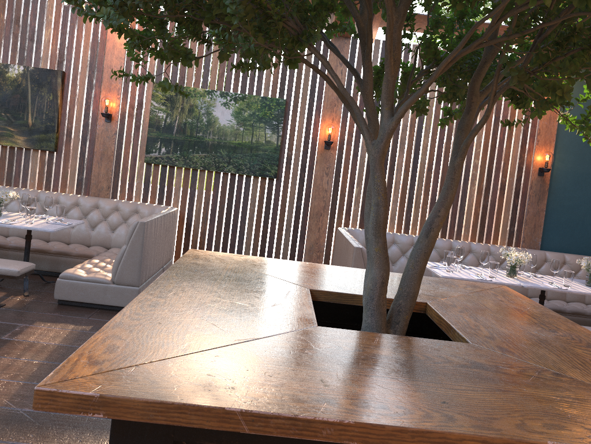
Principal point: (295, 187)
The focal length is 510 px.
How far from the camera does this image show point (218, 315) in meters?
1.67

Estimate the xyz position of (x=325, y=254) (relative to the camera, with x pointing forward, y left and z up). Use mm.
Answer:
(6484, -385, -851)

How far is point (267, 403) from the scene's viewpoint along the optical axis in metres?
1.10

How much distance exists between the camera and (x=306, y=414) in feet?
3.51

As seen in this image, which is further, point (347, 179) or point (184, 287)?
point (347, 179)

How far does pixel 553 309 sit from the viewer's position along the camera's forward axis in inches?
228

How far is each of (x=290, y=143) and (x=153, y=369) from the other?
5316mm

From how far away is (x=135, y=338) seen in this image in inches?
54.3

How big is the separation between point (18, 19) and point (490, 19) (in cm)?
974

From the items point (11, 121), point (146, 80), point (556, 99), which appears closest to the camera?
point (556, 99)

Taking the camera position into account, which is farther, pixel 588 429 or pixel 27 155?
pixel 27 155

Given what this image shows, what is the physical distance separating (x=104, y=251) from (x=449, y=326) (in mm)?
4873

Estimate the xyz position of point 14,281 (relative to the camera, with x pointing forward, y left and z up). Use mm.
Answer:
(5247, 2885, -968)

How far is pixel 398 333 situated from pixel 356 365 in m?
0.58

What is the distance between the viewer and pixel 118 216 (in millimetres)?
6144

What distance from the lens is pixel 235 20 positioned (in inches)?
66.7

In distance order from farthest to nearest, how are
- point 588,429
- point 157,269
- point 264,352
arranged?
point 157,269 → point 264,352 → point 588,429

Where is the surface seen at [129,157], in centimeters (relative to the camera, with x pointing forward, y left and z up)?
(638, 207, 37)

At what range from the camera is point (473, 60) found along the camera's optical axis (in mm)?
2671

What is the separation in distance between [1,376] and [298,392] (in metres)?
2.81

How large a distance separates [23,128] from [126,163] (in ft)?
4.23

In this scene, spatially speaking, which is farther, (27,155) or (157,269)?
(27,155)

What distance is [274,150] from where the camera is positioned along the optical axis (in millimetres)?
6345
